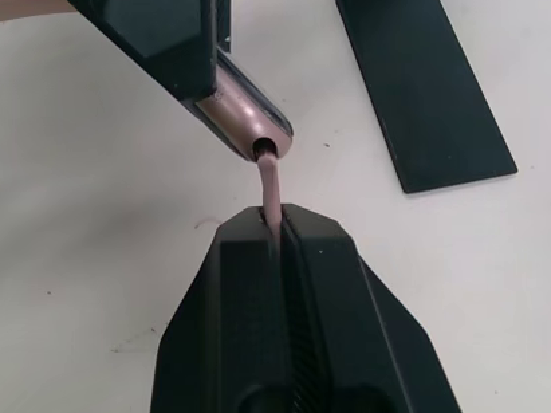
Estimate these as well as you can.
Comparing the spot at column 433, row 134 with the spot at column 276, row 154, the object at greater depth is the spot at column 433, row 134.
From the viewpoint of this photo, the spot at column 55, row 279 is 16.0 cm away.
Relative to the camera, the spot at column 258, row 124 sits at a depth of 9.0 cm.
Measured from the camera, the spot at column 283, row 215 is 8.9 cm away.
